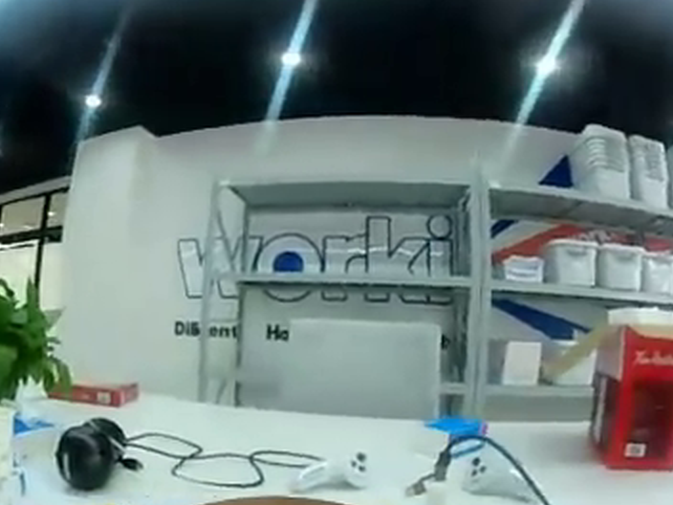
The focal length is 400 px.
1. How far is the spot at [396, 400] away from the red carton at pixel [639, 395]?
About 2.2 feet.
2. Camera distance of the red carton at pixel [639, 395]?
About 1.8 feet.
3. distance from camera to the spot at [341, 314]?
About 8.5 feet.
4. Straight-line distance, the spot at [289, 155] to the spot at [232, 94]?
About 2.2 feet.
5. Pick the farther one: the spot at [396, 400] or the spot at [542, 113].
The spot at [542, 113].
